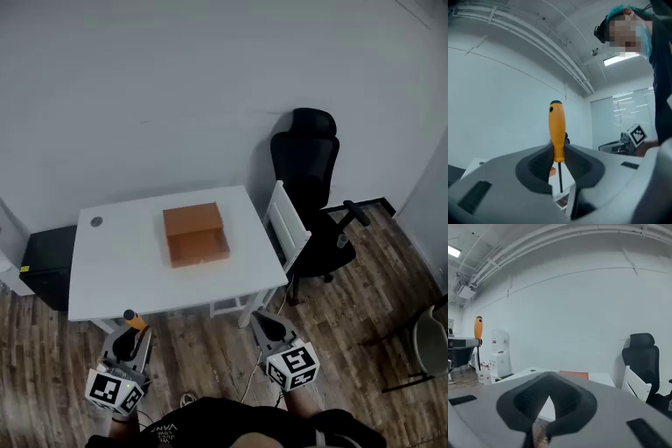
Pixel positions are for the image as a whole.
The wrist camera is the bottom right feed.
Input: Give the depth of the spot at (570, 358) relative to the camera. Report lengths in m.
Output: 1.128
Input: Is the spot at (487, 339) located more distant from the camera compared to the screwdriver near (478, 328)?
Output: Yes.
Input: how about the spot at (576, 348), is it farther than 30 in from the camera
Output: Yes.
